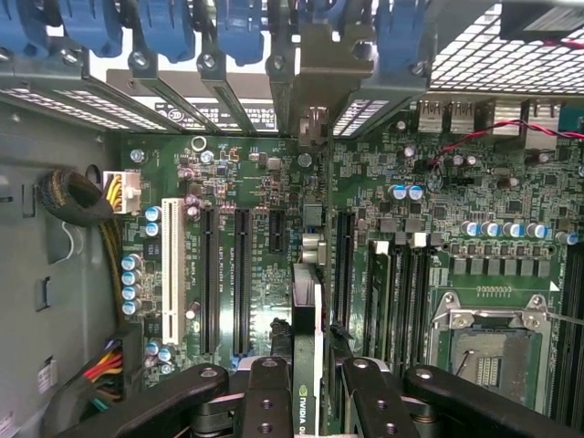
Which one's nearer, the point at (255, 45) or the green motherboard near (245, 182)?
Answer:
the point at (255, 45)
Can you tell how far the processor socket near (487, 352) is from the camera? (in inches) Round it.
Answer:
approximately 9 in
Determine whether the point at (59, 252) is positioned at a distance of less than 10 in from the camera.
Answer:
yes
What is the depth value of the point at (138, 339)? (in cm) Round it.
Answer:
approximately 22 cm
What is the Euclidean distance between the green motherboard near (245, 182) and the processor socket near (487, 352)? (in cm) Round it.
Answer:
approximately 18 cm
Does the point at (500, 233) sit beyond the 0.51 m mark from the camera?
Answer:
no
